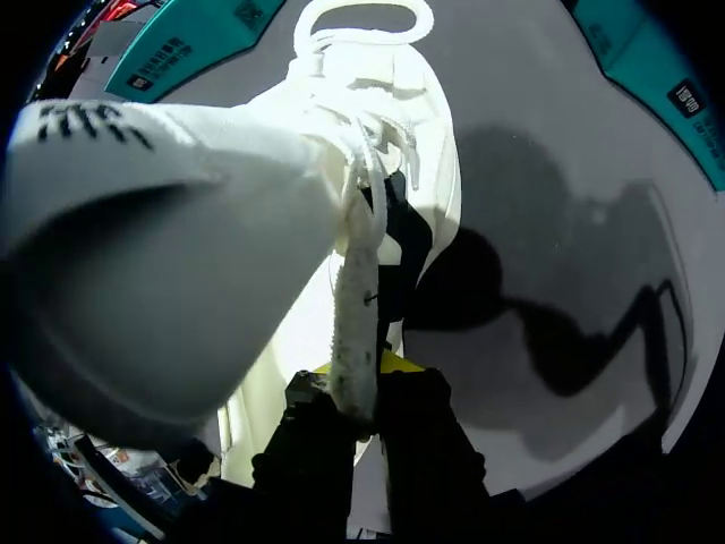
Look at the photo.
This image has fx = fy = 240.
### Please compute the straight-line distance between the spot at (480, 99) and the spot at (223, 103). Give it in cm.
Somewhere around 26.5 centimetres.

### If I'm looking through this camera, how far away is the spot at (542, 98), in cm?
Its depth is about 11.7 centimetres.

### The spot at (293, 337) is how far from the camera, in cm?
About 17.5 centimetres.

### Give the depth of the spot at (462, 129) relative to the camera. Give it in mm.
Its depth is about 138 millimetres.

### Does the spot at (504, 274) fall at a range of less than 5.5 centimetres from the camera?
no

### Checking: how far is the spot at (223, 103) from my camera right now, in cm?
I'd estimate 19.6 centimetres.

